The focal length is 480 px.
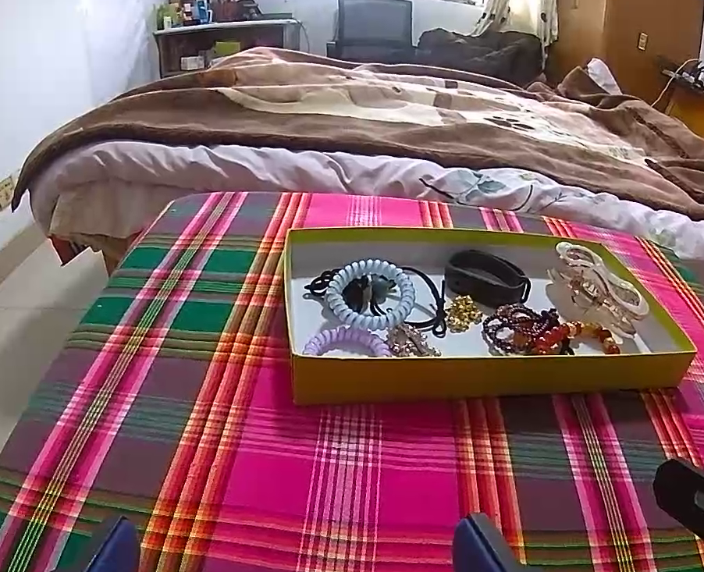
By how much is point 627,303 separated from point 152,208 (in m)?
0.71

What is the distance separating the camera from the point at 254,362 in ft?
0.92

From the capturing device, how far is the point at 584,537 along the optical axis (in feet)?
0.62

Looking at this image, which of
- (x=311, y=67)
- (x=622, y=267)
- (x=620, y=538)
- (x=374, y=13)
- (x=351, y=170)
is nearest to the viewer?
(x=620, y=538)

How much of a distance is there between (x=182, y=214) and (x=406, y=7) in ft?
8.64

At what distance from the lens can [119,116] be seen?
80.2 cm

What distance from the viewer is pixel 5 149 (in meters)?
1.27

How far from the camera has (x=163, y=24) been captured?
89.22 inches

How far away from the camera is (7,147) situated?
1.29 m

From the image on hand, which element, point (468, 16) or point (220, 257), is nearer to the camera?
point (220, 257)

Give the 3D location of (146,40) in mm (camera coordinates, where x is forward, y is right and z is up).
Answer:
(2186, -1031, 1387)

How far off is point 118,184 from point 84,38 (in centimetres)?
147.8

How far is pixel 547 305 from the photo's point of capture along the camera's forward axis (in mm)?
354

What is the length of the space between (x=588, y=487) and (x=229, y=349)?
22.4 cm

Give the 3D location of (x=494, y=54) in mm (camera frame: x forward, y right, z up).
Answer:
(2315, 781, 1285)

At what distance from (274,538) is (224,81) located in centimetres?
116.1

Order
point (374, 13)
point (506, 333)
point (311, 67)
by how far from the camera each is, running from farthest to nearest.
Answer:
point (374, 13), point (311, 67), point (506, 333)

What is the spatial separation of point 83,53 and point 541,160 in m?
1.82

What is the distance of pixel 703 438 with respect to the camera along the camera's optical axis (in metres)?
0.25

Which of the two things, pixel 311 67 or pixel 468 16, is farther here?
pixel 468 16

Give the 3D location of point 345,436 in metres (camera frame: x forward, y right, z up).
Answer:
(0.236, -0.003, -0.076)

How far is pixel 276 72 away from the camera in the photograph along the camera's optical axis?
48.12 inches

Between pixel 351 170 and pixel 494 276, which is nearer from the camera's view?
pixel 494 276
